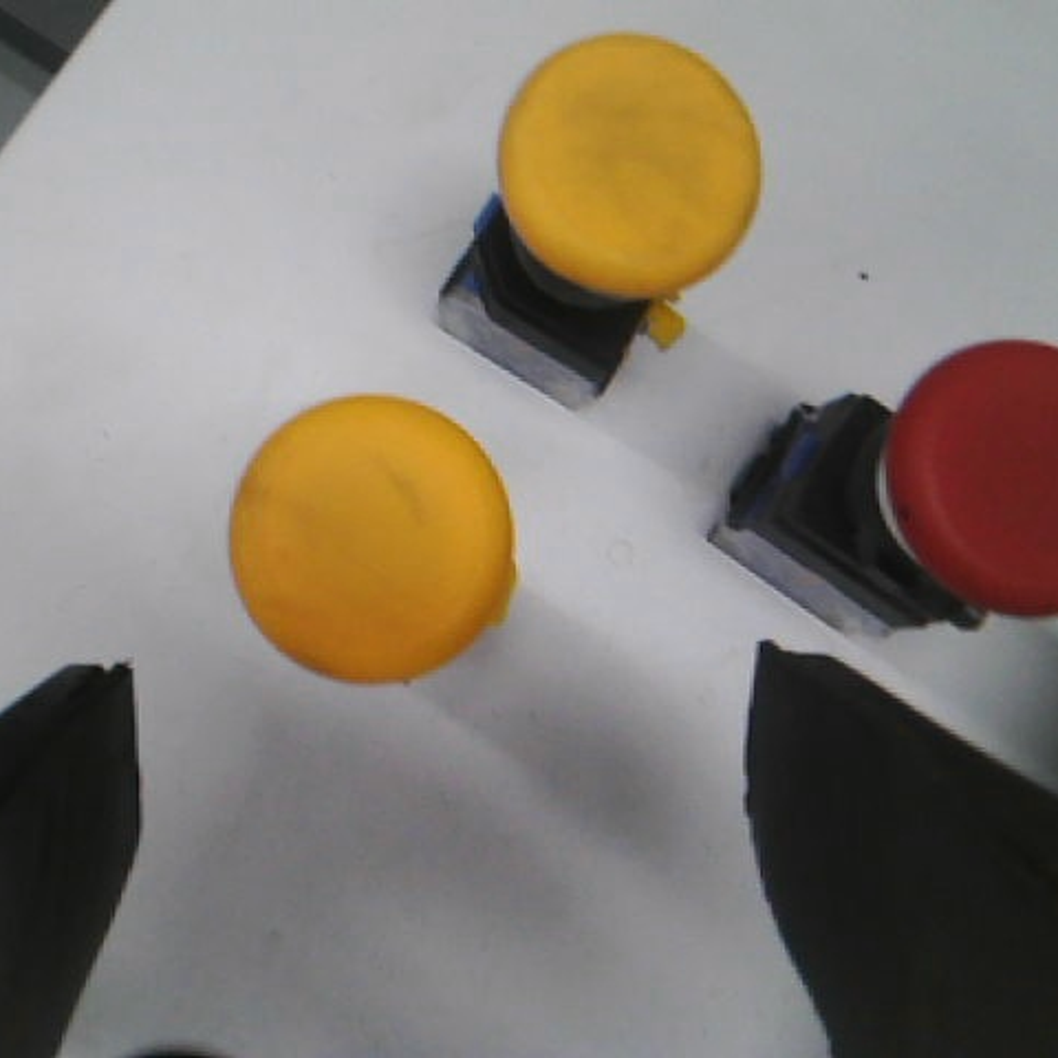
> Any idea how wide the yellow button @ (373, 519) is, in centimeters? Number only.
3.8
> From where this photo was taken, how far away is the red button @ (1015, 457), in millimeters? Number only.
152
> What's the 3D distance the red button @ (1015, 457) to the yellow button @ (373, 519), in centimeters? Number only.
9.0
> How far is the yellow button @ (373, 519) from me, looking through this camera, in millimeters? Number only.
144
